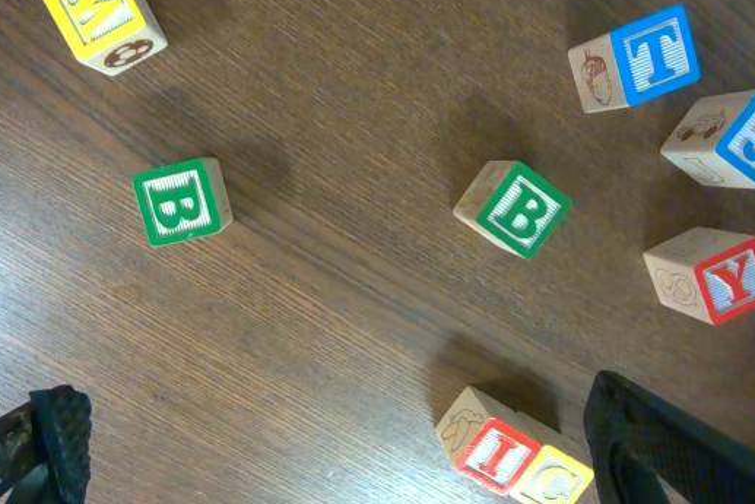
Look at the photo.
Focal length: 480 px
**Question:** is the yellow block seen at (554, 481) too far away for the fingertips if they can only reach 44 cm? Yes or no?
**Answer:** No.

**Question:** do the fingertips overshoot the wooden cube seen at (707, 265) when the gripper goes 20 cm forward? Yes or no?
**Answer:** Yes.

**Question:** Against the wooden cube seen at (707, 265), is the yellow block seen at (554, 481) down or up in the picture?
**Answer:** Down.

